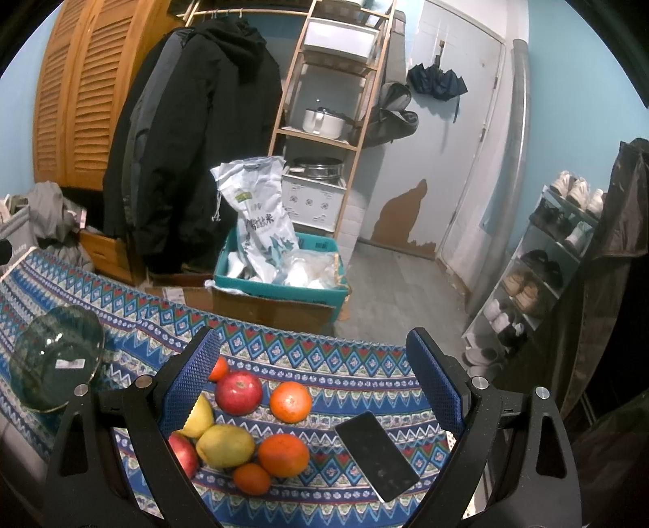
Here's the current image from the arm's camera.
The red apple at column 237, row 392 appears at a camera distance of 0.301 meters.
The real-world distance between the red apple at column 237, row 392 and the black phone at column 377, row 454 is approximately 0.230 meters.
Measured from the camera, the yellow pear at column 225, row 446 is 0.227 meters away.
As for the spot at column 311, row 238 and the black phone at column 377, row 454, the farther away is the spot at column 311, row 238.
